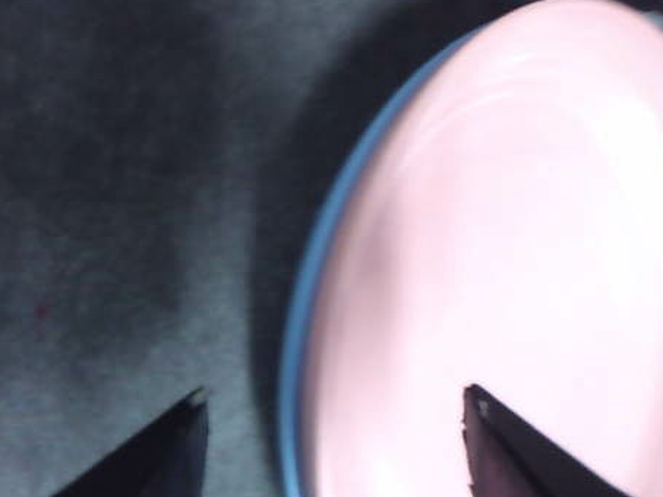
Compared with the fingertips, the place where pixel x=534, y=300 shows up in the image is higher.
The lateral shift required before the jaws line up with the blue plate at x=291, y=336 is 1.0 cm left.
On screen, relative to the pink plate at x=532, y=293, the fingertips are lower.
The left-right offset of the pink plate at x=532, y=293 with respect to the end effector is 6.0 cm right.
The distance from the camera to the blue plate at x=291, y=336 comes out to 13.7 cm.
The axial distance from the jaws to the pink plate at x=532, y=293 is 8.7 cm.
